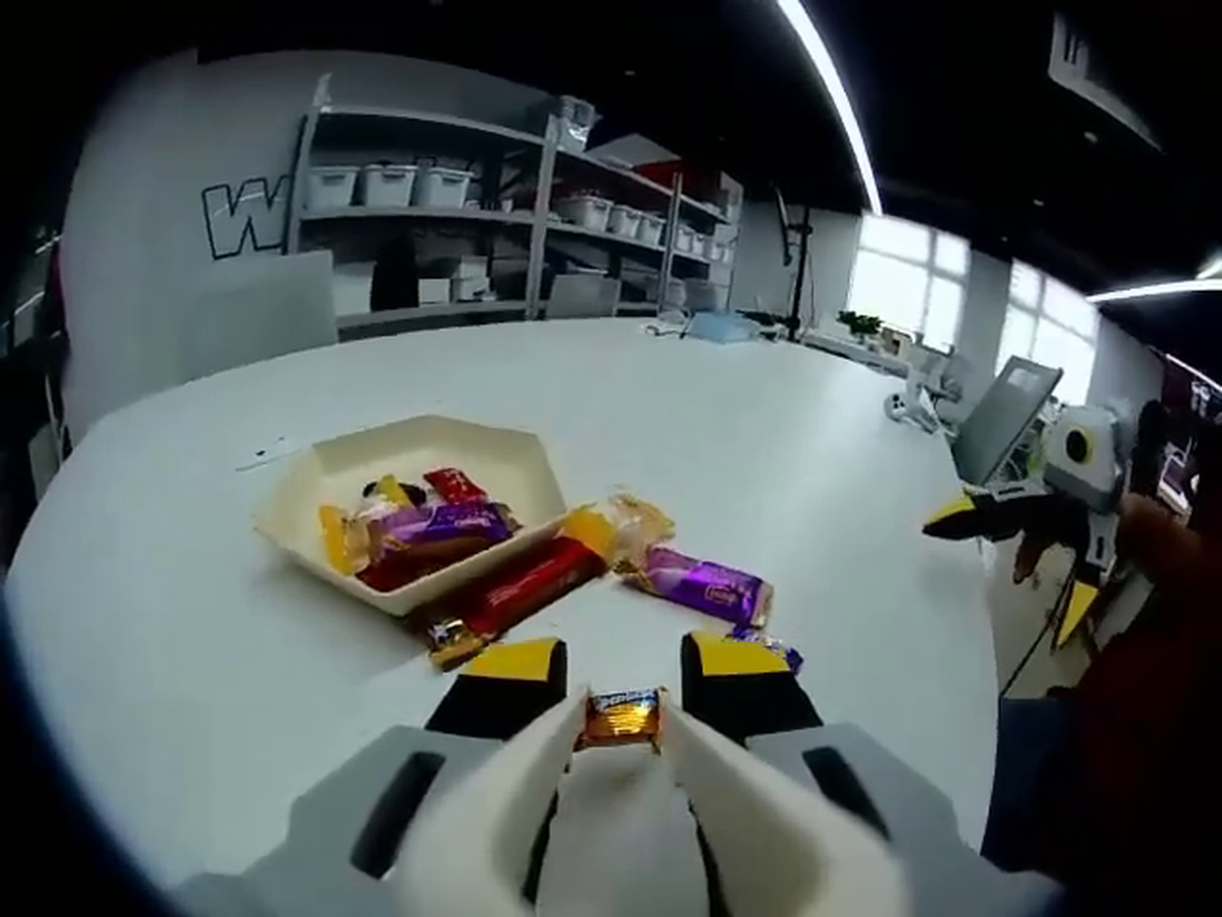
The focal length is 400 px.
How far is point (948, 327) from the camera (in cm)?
363.5
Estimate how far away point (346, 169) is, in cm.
119.8
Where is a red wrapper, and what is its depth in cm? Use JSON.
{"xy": [451, 486], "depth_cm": 25.9}
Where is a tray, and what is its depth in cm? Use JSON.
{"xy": [506, 463], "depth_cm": 31.1}
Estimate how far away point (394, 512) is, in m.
0.190
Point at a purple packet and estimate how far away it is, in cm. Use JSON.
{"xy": [736, 597], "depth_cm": 20.0}
